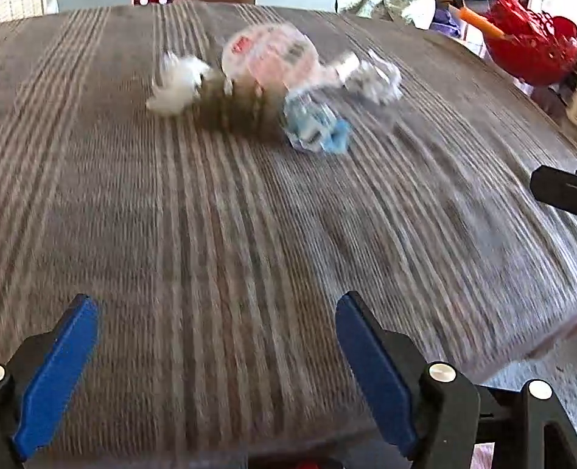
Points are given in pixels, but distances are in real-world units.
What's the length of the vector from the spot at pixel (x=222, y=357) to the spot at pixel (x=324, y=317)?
5.0 centimetres
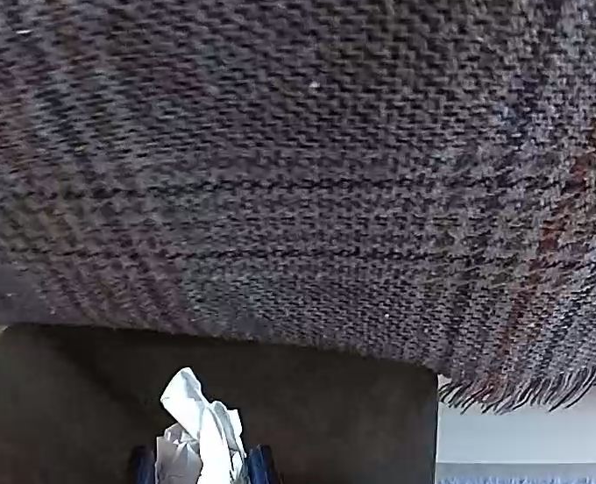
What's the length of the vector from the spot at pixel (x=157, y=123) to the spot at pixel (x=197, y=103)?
1.0 centimetres
